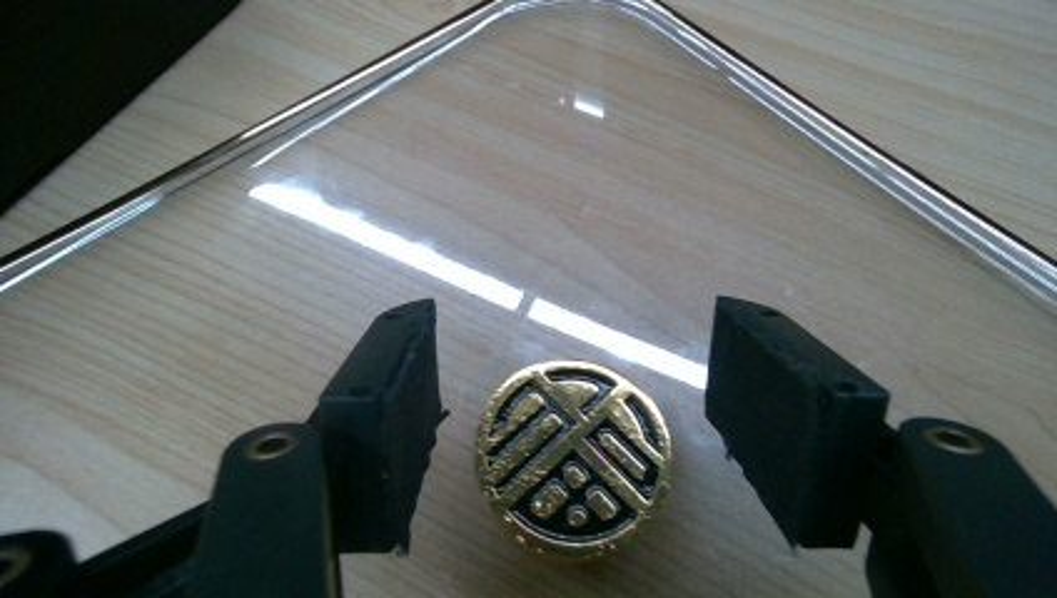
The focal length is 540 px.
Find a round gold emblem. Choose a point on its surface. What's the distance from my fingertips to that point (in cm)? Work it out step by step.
Where the fingertips would meet: pixel (570, 330), depth ≈ 11.2 cm
Round gold emblem: pixel (574, 442), depth ≈ 10.6 cm
Forward = object depth − fingertip depth = 10.6 − 11.2 = -0.6 cm
Right of the fingertips ≈ 0.0 cm
Down from the fingertips ≈ 2.2 cm
Distance = √(forward² + right² + down²) = √((-0.6)² + 0.0² + 2.2²) = 2.3 cm
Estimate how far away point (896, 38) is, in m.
0.185
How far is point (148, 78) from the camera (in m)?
0.160
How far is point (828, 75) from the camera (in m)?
0.175
